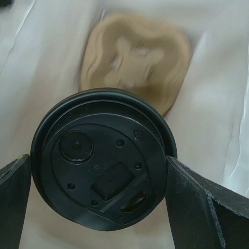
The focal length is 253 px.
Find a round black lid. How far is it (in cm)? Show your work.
Location: (103, 159)
Edges: (39, 127), (166, 190)
Span in the image = √((166 − 39)² + (190 − 127)²) = 142 px
True span ≈ 7.9 cm
Depth = focal length × true span / span in the image = 253 × 7.9 / 142 = 14.1 cm
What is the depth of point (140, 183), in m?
0.139
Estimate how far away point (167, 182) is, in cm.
14.4
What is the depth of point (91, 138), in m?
0.135
